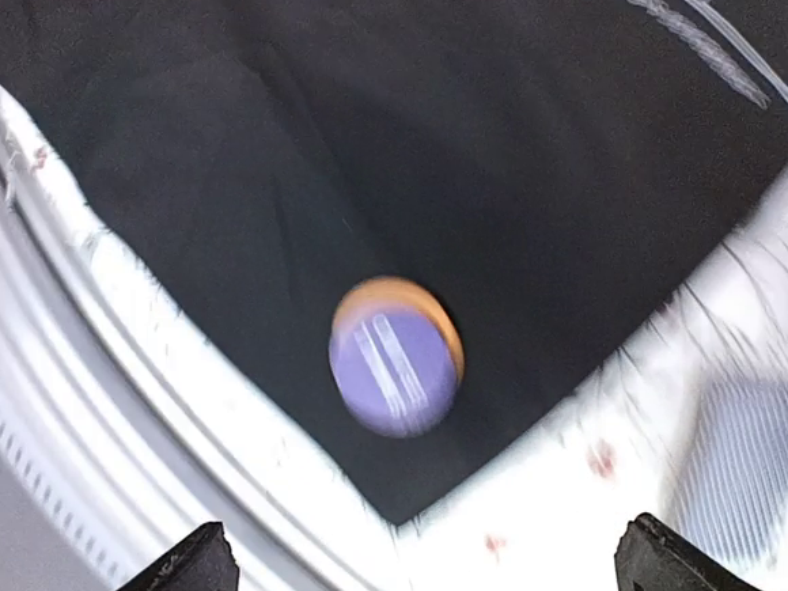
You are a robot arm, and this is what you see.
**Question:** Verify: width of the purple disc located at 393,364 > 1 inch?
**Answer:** yes

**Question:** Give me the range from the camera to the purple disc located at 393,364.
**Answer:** about 181 millimetres

